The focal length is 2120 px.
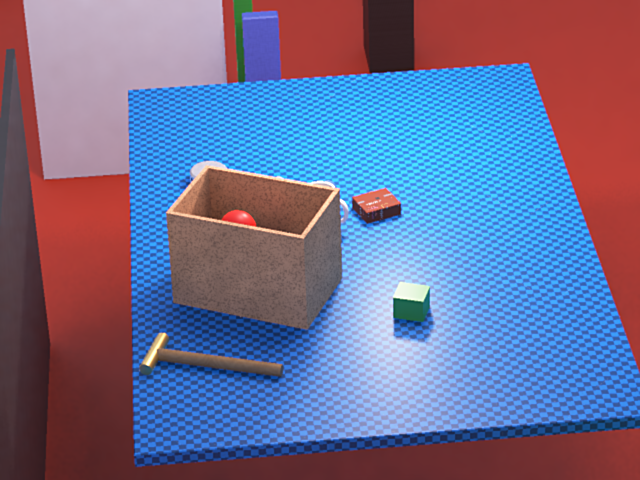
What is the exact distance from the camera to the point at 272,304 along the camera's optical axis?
431.1 cm

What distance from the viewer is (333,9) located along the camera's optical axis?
719.8cm

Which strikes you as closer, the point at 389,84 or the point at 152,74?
the point at 389,84

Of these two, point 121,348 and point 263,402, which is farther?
point 121,348

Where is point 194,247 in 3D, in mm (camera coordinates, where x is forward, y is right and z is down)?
(4309, -255, 15)

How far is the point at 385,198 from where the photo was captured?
15.336 ft

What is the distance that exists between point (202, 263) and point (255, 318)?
0.517 ft

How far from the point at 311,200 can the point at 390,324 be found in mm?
306

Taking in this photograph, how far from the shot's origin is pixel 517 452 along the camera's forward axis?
16.882 ft

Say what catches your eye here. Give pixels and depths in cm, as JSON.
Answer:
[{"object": "box", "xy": [376, 205], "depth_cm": 465.1}]

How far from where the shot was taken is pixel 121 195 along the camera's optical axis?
20.390ft

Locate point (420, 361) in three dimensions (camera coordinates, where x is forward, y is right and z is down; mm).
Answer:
(4207, 199, 241)

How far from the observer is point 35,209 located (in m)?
6.16

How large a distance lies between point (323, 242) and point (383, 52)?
8.314 feet

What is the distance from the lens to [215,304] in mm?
4367

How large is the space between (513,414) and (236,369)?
1.823 ft

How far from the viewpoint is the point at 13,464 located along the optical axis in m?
4.36

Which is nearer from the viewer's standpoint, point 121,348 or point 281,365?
point 281,365
